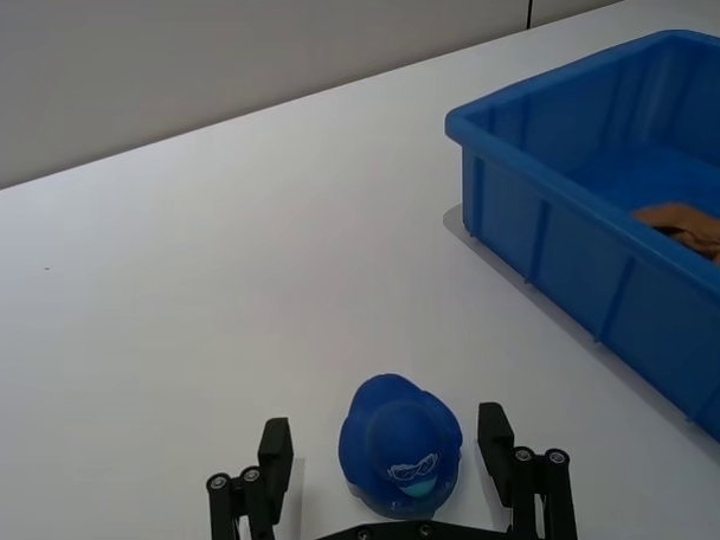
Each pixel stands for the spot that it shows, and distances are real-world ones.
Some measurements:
<question>Pixel column 593, row 209 to pixel column 63, row 470, how far? Roughly is fine.</question>
<answer>9 in</answer>
<question>Range to pixel column 634, row 121? Roughly is fine.</question>
<answer>12 in</answer>
<question>What is the true 3D distance from pixel column 583, row 136 to pixel column 23, row 51? Roughly is fine.</question>
<answer>16 in</answer>
<question>Where along the depth axis is pixel column 63, row 470, counting from the camera? Roughly is fine.</question>
<answer>8 in</answer>
<question>please estimate depth for pixel column 333, row 62
Roughly is fine.</question>
<answer>18 in</answer>
<question>Under 9 in from the camera, pixel column 583, row 136?</question>
<answer>No</answer>
<question>Based on this photo, what's the distance between pixel column 333, row 62 and pixel column 656, row 124? Roughly is fine.</question>
<answer>11 in</answer>
